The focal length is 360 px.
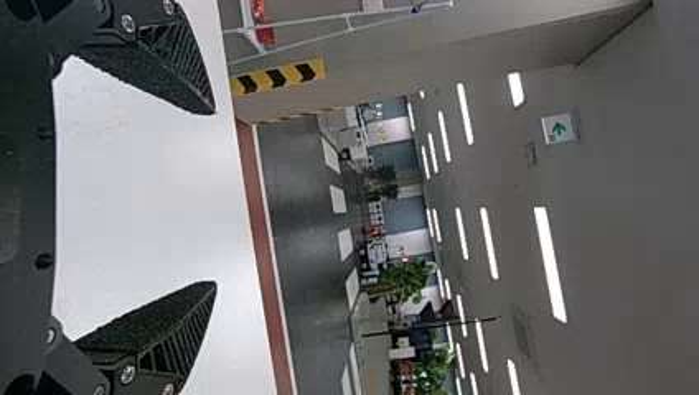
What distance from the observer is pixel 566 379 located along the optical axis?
13.212ft

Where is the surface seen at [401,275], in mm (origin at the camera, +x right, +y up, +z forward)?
(1107, -1898, 8521)

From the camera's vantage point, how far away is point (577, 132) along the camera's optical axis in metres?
2.898

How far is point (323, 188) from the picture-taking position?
20.014 feet

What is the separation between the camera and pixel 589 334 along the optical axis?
332.1 cm

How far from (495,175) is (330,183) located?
297.8 cm

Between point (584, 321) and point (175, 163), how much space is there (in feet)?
13.040

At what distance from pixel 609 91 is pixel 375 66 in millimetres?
1662

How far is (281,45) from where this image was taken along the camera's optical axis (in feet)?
7.121

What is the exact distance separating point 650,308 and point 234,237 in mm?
2980

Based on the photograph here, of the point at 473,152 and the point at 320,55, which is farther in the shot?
the point at 473,152

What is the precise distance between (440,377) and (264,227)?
8530 millimetres

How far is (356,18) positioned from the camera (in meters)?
2.168

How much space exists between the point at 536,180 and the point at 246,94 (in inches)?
124.98

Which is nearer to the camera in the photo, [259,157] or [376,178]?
[259,157]

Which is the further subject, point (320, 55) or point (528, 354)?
point (528, 354)

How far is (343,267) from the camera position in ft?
22.180

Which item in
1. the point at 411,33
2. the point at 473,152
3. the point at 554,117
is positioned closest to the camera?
the point at 411,33

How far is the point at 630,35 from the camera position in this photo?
2.184m

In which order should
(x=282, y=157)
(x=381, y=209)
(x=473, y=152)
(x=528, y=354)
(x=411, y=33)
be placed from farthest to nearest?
(x=381, y=209), (x=473, y=152), (x=528, y=354), (x=282, y=157), (x=411, y=33)

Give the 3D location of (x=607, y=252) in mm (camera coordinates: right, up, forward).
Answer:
(2004, -450, 2815)

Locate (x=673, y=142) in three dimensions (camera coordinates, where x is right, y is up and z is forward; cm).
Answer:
(180.4, 30.5, 201.0)

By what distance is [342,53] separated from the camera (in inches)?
85.17
